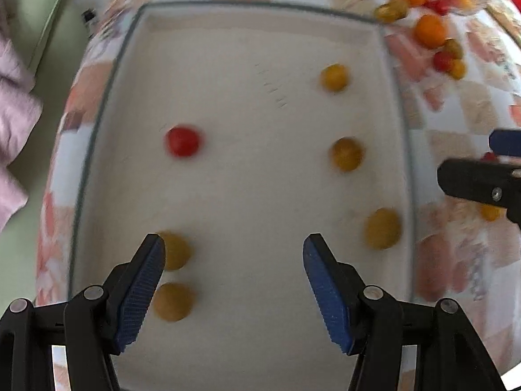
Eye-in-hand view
[request] To pick up the red tomato at pixel [183, 139], how wide is it across (mm)?
[reply] That'd be about 23 mm.
[request] Estimate the distance between the camera and the white tray. Measure in mm.
[reply] The depth is 209 mm.
